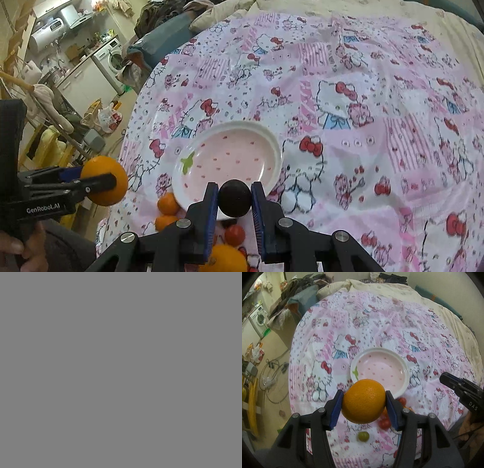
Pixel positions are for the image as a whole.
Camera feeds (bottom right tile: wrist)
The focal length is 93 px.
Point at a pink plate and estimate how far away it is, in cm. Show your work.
Location: (380, 371)
Endpoints: (353, 359), (409, 380)
Size in pixels = sqrt((409 - 353)^2 + (380 - 359)^2) = 60 px
True size: about 20.2 cm
Depth = focal length * true size / size in pixels = 93 * 20.2 / 60 = 31.3 cm
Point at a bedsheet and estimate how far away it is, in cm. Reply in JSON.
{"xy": [378, 322], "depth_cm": 45.6}
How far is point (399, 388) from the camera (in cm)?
27.8
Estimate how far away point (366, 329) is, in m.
0.392
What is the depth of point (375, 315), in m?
0.471
